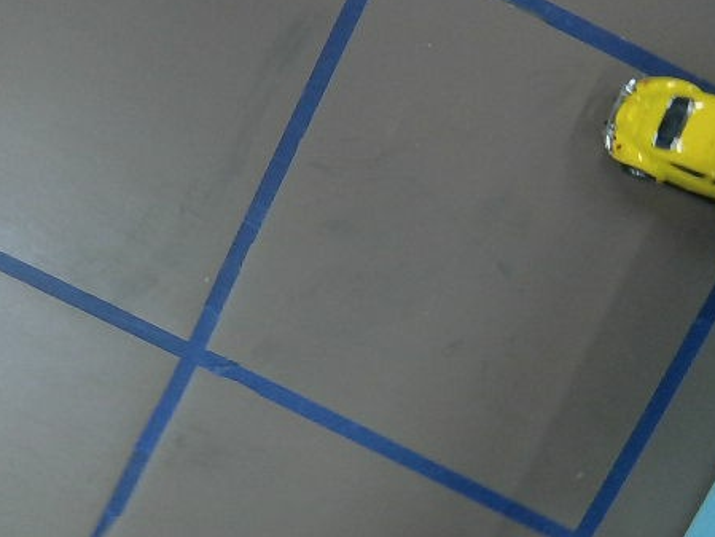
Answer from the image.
Question: How far from the camera would you say the surface at (586,373) is?
A. 16 inches
B. 28 inches
C. 91 inches
D. 51 inches
Answer: A

Question: distance camera the surface at (429,526)
A. 35 inches
B. 16 inches
Answer: B

Question: Check whether the distance from the camera to the surface at (153,303) exceeds 34 inches.
A. No
B. Yes
Answer: A

Question: Please report the distance between the lens and the surface at (53,394).
A. 9 inches
B. 16 inches
Answer: B

